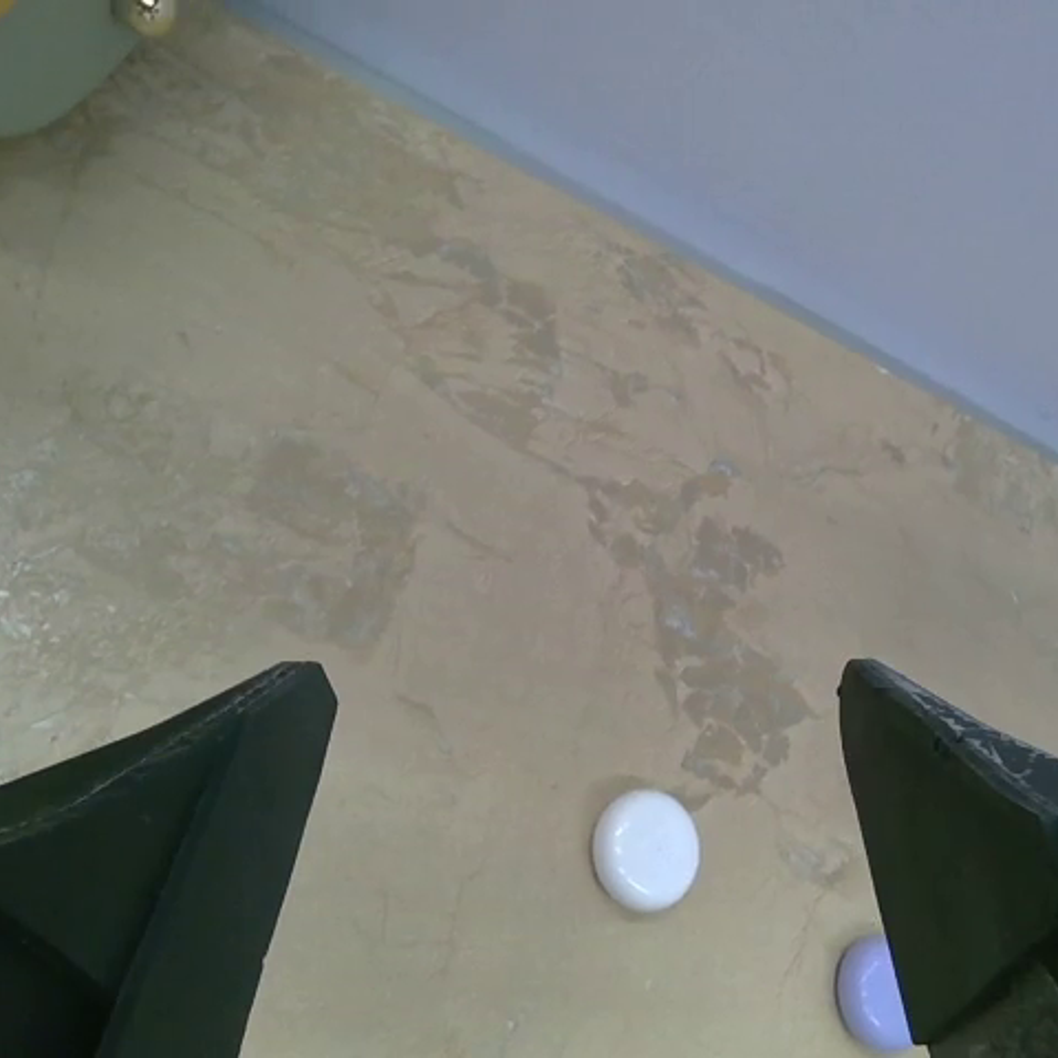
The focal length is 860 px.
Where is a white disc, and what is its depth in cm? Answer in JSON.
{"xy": [644, 836], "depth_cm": 36.1}
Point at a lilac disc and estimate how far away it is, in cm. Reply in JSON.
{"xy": [869, 997], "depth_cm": 39.7}
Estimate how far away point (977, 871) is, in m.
0.092
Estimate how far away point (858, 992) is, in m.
0.398
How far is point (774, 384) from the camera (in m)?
0.543
